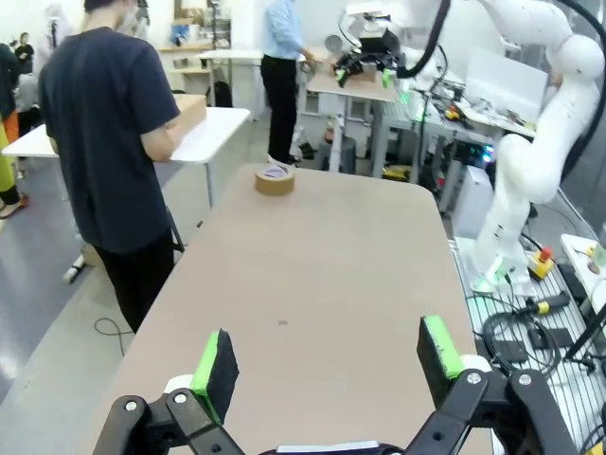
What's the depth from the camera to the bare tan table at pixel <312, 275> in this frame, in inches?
26.7 inches.
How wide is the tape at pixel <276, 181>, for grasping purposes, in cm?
10.4 centimeters.
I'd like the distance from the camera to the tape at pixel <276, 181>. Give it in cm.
88.0 centimeters.
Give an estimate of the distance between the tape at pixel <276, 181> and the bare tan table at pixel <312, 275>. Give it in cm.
30.9 centimeters.
